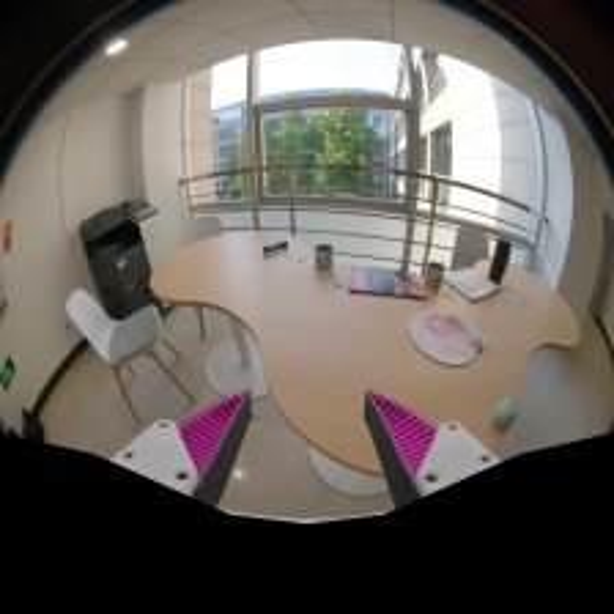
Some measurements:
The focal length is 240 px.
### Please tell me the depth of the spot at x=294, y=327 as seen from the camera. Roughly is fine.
around 668 millimetres

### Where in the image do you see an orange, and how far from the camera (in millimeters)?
There isn't an orange in this view.

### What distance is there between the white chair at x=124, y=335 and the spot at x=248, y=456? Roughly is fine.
around 950 millimetres

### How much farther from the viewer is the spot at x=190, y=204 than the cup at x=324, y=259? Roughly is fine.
around 1547 millimetres

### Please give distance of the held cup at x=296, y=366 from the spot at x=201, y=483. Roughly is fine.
The camera can't see the held cup from here.

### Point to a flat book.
x=379, y=280

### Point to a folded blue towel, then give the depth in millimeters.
This image doesn't seem to have a folded blue towel in it.

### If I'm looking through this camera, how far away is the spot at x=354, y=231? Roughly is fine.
around 2219 millimetres

